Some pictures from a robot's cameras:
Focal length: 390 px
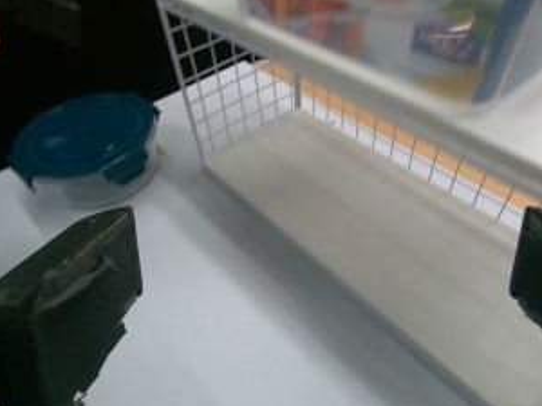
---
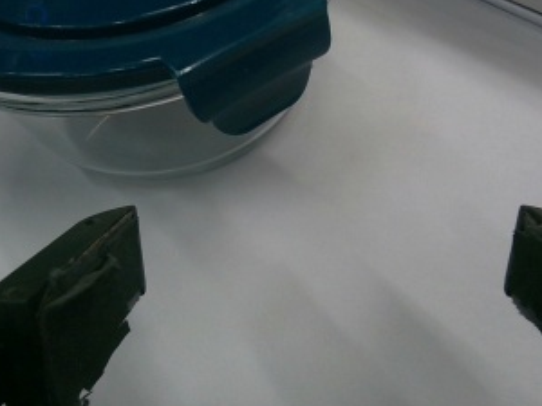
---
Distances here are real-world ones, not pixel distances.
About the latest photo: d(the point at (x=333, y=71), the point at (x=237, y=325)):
13.2 cm
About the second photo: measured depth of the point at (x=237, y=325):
13.2 cm
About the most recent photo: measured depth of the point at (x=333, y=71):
19.5 cm
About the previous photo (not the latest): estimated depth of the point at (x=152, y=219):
42.6 cm
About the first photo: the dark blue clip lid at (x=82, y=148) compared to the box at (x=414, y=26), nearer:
the box
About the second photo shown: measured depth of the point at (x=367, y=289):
13.5 cm
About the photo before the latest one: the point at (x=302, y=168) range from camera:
44.2 cm
